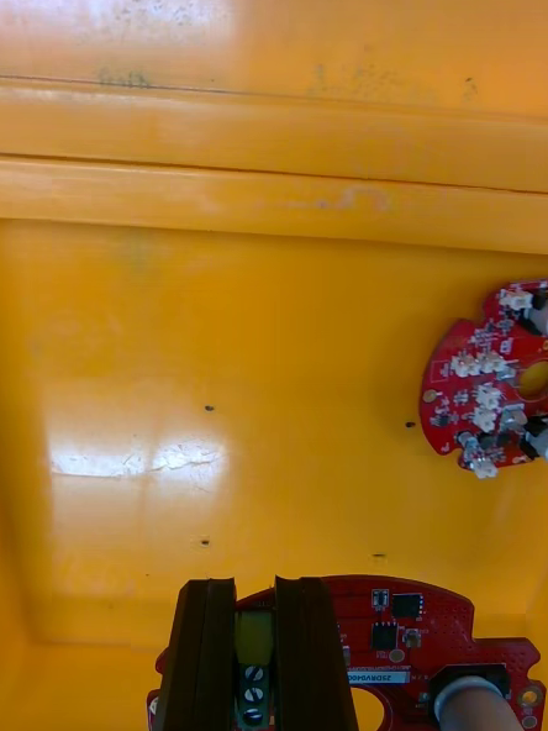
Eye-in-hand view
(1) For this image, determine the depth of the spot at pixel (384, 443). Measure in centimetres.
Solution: 24 cm.
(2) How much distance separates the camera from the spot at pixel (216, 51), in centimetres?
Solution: 16 cm.
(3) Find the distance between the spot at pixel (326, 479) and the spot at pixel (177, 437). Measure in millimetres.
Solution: 77 mm.
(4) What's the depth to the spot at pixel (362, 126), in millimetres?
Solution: 115 mm.
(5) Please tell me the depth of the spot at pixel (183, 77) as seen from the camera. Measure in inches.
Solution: 7 in.
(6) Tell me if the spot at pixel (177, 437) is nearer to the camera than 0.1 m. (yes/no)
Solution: No.
